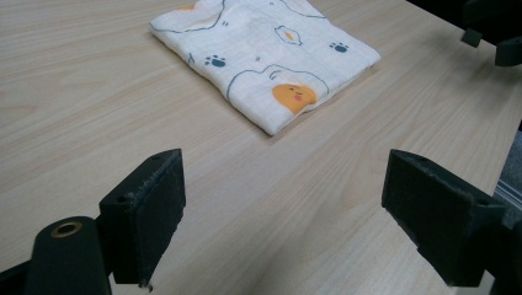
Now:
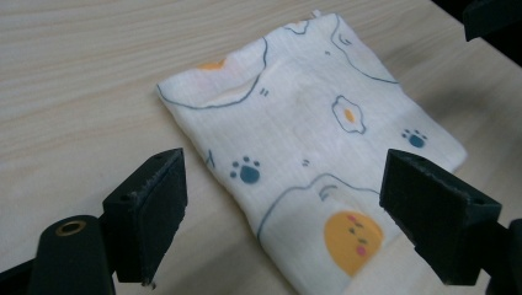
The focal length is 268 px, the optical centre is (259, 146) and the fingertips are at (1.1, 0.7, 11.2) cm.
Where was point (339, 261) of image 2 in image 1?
[283, 102]
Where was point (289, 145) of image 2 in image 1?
[245, 49]
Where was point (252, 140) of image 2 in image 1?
[219, 47]
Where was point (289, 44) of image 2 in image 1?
out of view
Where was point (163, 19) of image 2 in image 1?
out of view
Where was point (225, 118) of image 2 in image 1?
[199, 36]
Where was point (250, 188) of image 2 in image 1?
[219, 68]
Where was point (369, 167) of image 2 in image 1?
[304, 60]
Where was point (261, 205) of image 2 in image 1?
[227, 76]
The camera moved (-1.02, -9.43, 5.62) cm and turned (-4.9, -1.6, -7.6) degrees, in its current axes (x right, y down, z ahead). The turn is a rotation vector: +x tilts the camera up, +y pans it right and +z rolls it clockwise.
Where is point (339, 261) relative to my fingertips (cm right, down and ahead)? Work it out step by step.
Same point in image 1: (283, 102)
Lens distortion: small
Without the rotation = (283, 102) rotated by (4.9, 1.6, 7.6) degrees = (298, 82)
Shift in y = 82 - 261 = -179 px
Pixels from centre = 82 - 146 = -64 px
Depth = (focal length * move down - pixels from centre * move ahead) / shift = (268 * (-9.43) - (-64) * 5.62) / (-179) = (-2527.24 - (-359.68)) / (-179) = -2167.56 / (-179) = 12.1 cm
Right of the camera = (x - centre x) * depth / focal length = (339 - 259) * 12.1 / 268 = 3.6 cm
Down from the camera = (y - centre y) * depth / focal length = (261 - 146) * 12.1 / 268 = 5.2 cm
Offset = (right, down, depth) - fingertips = (3.6, 5.2, 12.1) - (1.1, 0.7, 11.2) = (2.5, 4.5, 0.9) cm
Between the fingers? no
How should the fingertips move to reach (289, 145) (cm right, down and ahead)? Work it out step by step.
Same point in image 1: (245, 49)
Lens distortion: small
Without the rotation = (245, 49) rotated by (4.9, 1.6, 7.6) degrees = (267, 22)
Shift in y = 22 - 145 = -123 px
Pixels from centre = 22 - 146 = -124 px
Depth = (focal length * move down - pixels from centre * move ahead) / shift = (268 * (-9.43) - (-124) * 5.62) / (-123) = (-2527.24 - (-696.88)) / (-123) = -1830.36 / (-123) = 14.9 cm
Right of the camera = (x - centre x) * depth / focal length = (289 - 259) * 14.9 / 268 = 1.7 cm
Down from the camera = (y - centre y) * depth / focal length = (145 - 146) * 14.9 / 268 = -0.1 cm
Offset = (right, down, depth) - fingertips = (1.7, -0.1, 14.9) - (1.1, 0.7, 11.2) = (0.6, -0.8, 3.7) cm
Between the fingers? no
